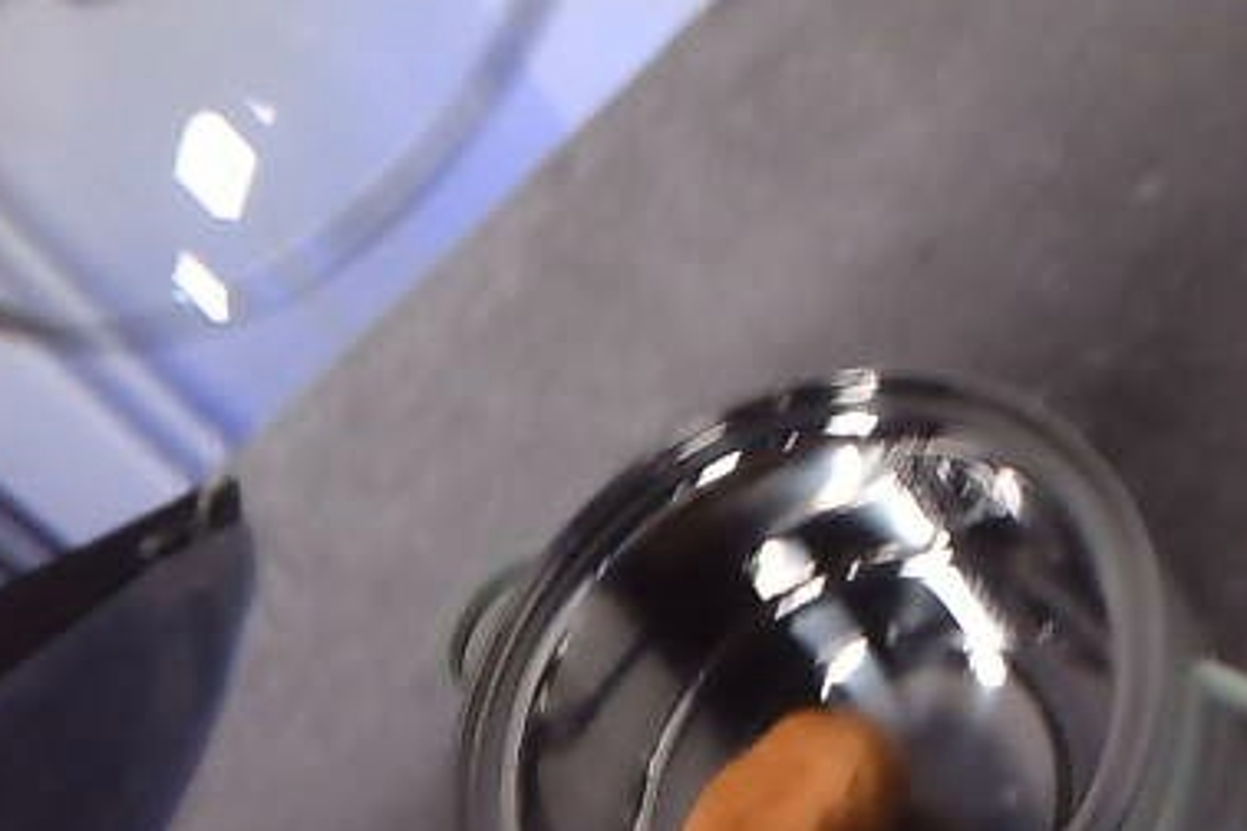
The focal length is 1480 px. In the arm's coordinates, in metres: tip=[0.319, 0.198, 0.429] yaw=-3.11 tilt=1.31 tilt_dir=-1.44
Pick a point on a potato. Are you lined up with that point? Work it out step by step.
Potato: at (786, 826)
Where the gripper would land if lowered vertically: below the picture
Offset right in the picture: about -0.106 m
Offset up in the picture: about 0.164 m
Picture right, in the arm's axes = (cos(yaw), sin(yaw)) = (cos(-3.11), sin(-3.11)) = (-1.000, -0.032)
Picture up, in the arm's axes = (-sin(yaw), cos(yaw)) = (0.032, -1.000)
Move = offset right * picture right + offset up * picture up = -0.106 * (-1.000, -0.032) + 0.164 * (0.032, -1.000) = (0.111, -0.161) m
Goal = tip + move = (0.319, 0.198) + (0.111, -0.161) = (0.430, 0.037) m
Distance to move = sqrt(0.111^2 + (-0.161)^2) = 0.196 m
Lined up (within 0.02 m)? 0.196 >= 0.02, so no
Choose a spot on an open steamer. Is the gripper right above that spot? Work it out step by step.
Open steamer: at (997, 760)
Where the gripper would land if lowered vertically: below the picture
Offset right in the picture: about -0.049 m
Offset up in the picture: about 0.217 m
Picture right, in the arm's axes = (cos(yaw), sin(yaw)) = (cos(-3.11), sin(-3.11)) = (-1.000, -0.032)
Picture up, in the arm's axes = (-sin(yaw), cos(yaw)) = (0.032, -1.000)
Move = offset right * picture right + offset up * picture up = -0.049 * (-1.000, -0.032) + 0.217 * (0.032, -1.000) = (0.056, -0.215) m
Goal = tip + move = (0.319, 0.198) + (0.056, -0.215) = (0.375, -0.017) m
Distance to move = sqrt(0.056^2 + (-0.215)^2) = 0.222 m
Lined up (within 0.02 m)? 0.222 >= 0.02, so no
